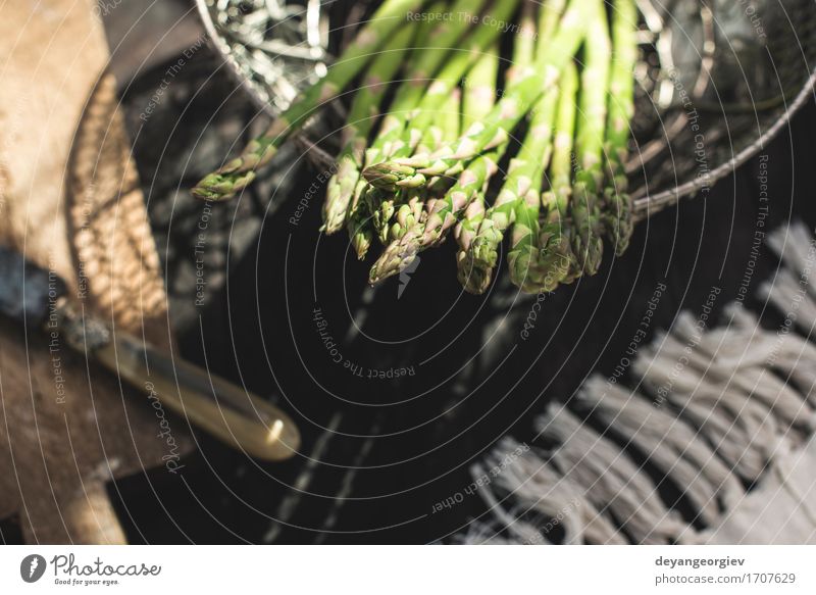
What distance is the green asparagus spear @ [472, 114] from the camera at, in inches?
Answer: about 17.5 inches
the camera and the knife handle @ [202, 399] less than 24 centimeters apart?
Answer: no
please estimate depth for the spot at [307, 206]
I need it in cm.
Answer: about 51.3 centimeters
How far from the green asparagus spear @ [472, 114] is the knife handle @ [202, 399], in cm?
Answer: about 16.6 centimeters
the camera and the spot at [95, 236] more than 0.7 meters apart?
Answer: no
